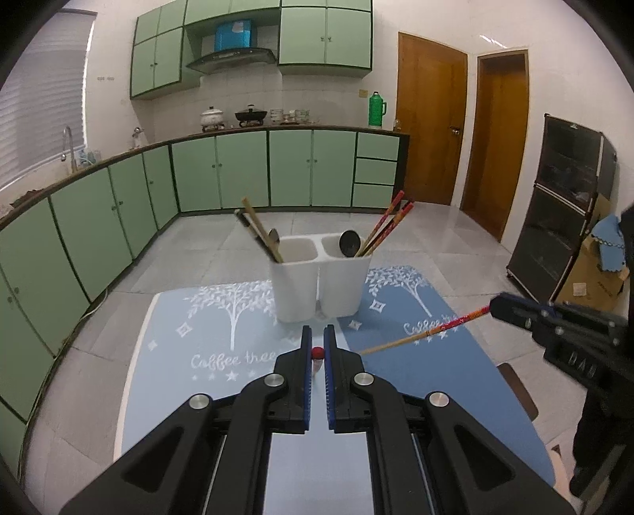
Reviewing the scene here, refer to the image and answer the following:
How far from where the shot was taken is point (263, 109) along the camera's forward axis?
2.03m

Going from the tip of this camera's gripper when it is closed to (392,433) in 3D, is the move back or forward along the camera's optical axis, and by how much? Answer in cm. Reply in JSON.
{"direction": "back", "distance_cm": 8.0}

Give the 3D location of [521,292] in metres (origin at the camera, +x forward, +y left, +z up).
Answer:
(1.236, -1.421, -0.169)

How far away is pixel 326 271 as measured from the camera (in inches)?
13.33

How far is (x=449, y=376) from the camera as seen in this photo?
0.968 ft

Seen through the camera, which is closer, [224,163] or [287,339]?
[287,339]

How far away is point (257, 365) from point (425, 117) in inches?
110.32

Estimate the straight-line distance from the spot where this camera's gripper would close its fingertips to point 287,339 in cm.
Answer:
24.5

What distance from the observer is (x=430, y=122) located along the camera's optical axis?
209.7 centimetres

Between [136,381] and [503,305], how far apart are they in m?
0.45

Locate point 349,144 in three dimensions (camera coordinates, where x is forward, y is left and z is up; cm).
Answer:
(179.9, -26.7, 102.5)

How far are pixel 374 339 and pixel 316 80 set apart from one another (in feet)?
8.18

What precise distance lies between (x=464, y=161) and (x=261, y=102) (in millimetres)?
2361

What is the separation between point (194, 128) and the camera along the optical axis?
6.762 ft

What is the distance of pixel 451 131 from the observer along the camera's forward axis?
2138mm

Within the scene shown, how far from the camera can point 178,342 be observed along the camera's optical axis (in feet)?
1.09

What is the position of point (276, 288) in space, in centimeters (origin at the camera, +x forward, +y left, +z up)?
(34.7, 5.8, -2.9)

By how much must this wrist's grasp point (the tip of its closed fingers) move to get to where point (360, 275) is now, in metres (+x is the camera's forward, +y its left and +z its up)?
(0.223, -0.064, 0.025)

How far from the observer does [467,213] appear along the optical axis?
244.1cm

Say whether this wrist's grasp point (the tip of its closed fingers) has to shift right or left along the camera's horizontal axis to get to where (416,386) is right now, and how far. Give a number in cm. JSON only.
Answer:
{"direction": "right", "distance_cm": 13.8}

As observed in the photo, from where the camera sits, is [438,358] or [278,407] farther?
[438,358]

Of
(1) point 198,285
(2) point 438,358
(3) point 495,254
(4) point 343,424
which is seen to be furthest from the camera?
(3) point 495,254

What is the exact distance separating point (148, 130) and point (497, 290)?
355.6cm

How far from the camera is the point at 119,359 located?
2.544ft

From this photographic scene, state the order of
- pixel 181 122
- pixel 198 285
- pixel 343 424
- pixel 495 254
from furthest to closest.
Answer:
pixel 181 122
pixel 495 254
pixel 198 285
pixel 343 424

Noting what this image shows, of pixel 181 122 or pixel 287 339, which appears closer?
pixel 287 339

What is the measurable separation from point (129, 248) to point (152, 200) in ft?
1.61
